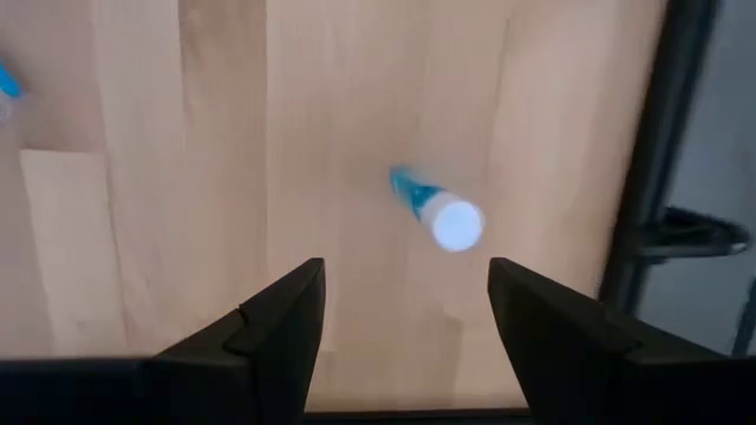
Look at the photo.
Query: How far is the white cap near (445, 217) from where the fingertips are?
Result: 0.058 m
